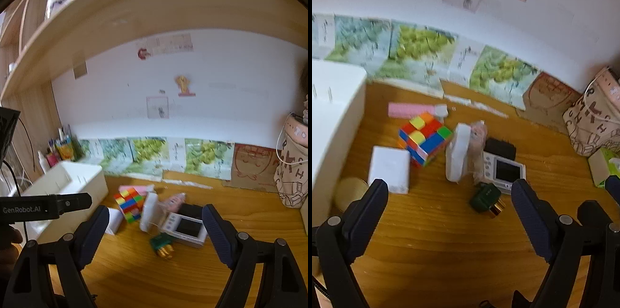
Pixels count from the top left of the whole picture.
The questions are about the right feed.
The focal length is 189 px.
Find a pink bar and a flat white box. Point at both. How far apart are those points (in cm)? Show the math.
Pink bar: pixel (408, 110), depth ~ 32.0 cm
Flat white box: pixel (389, 169), depth ~ 23.8 cm
Gap in the image plane ~ 8.8 cm
Depth gap = 32.0 - 23.8 = 8.2 cm
Total distance = sqrt(gap in the image plane**2 + depth gap**2) = sqrt(8.8**2 + 8.2**2) = 12.0 cm
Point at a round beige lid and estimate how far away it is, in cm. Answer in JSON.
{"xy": [349, 192], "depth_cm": 21.4}
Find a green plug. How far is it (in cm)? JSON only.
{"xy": [486, 198], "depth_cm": 24.6}
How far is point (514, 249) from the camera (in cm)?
24.5
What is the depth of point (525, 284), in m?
0.209
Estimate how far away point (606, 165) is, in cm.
35.7
